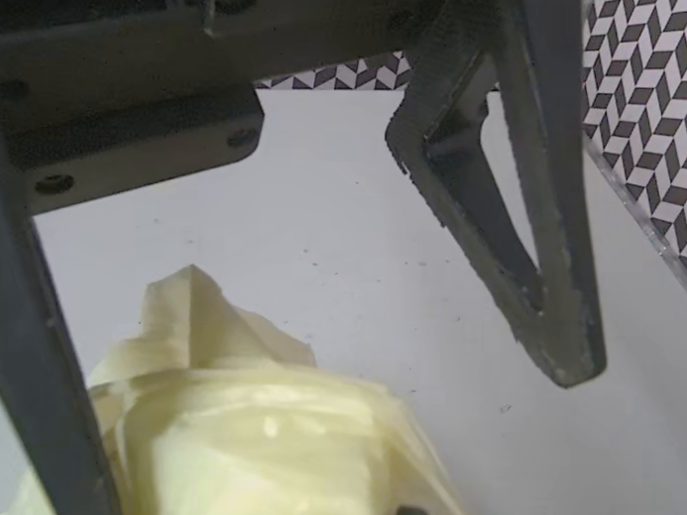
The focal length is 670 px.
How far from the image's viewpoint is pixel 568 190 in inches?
4.48

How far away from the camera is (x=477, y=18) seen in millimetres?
121

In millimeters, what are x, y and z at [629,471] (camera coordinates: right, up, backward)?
(198, -136, -474)

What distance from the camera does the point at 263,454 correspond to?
0.092 meters

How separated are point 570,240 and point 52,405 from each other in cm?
8.3

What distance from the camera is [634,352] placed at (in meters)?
0.550

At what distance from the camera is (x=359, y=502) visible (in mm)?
88

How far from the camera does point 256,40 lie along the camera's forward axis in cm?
11.9

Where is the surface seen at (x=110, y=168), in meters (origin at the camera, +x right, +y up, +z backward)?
(-0.044, 0.016, -0.125)

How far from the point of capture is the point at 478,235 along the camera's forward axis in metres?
0.140

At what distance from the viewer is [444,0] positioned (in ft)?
0.422

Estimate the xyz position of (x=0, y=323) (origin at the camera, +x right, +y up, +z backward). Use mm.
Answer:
(-42, -7, -83)

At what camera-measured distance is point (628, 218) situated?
677mm
